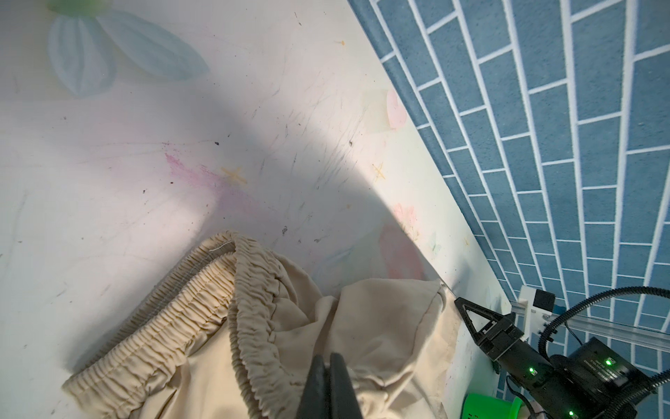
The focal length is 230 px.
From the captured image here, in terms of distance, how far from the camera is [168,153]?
17.2 cm

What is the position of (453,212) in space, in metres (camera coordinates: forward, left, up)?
(0.503, -0.271, 0.030)

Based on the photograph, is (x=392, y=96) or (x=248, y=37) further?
(x=392, y=96)

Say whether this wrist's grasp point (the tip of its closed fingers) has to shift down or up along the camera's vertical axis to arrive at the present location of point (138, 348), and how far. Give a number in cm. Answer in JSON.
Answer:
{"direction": "down", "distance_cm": 2.2}

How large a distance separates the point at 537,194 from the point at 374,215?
31.4cm

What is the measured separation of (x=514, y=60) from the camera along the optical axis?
27.0cm

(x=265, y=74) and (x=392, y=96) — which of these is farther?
(x=392, y=96)

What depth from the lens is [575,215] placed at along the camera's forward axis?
0.416m

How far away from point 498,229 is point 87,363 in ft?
2.196

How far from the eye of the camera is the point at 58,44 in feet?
0.449

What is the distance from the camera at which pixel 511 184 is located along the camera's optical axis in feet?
1.363

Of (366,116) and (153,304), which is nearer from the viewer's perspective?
(153,304)

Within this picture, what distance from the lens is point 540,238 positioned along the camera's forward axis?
0.503 meters

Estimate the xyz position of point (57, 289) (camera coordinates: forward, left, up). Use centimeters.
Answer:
(13.8, 15.9, -3.4)

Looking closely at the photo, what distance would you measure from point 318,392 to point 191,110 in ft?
0.653

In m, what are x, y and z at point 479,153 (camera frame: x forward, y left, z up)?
(0.387, -0.254, 0.114)

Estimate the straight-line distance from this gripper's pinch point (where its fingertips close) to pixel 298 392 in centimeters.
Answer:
4.5

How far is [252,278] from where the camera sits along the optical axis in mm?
173

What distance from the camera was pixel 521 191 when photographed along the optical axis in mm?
418

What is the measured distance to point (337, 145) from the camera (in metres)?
0.280

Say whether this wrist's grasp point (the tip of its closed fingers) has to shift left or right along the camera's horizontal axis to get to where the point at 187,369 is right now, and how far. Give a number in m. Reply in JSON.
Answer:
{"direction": "left", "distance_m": 0.099}

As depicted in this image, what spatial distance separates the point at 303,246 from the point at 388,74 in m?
0.270

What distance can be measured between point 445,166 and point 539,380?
0.341 meters

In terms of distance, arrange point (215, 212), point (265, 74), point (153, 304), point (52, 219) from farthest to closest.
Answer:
point (265, 74) > point (215, 212) > point (153, 304) > point (52, 219)

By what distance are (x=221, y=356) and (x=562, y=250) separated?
670mm

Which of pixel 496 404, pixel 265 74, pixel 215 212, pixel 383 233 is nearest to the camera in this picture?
pixel 215 212

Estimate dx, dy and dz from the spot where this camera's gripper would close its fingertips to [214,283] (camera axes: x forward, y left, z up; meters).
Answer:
(0.085, 0.085, 0.011)
